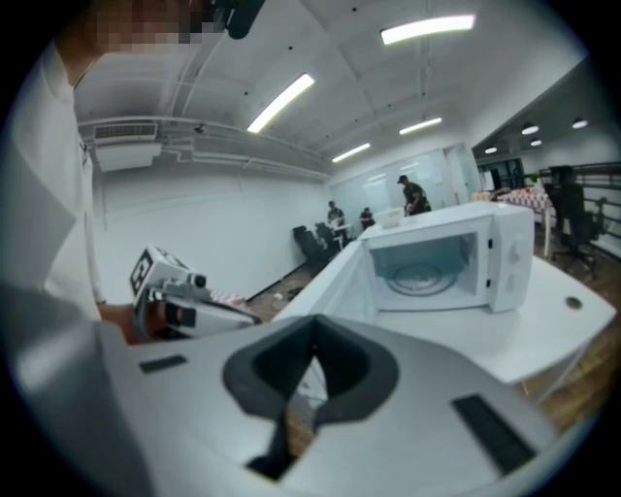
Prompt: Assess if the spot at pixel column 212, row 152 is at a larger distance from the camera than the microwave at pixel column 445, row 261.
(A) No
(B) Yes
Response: (B)

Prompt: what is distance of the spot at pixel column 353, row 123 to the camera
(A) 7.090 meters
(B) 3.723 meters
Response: (B)

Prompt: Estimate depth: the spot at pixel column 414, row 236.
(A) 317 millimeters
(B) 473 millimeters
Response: (A)

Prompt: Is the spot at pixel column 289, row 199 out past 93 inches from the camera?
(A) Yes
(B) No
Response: (A)

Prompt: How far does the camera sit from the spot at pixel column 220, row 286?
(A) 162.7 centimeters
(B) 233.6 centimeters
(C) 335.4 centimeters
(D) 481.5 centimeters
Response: (B)

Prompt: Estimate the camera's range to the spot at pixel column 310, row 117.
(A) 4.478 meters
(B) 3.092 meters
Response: (B)

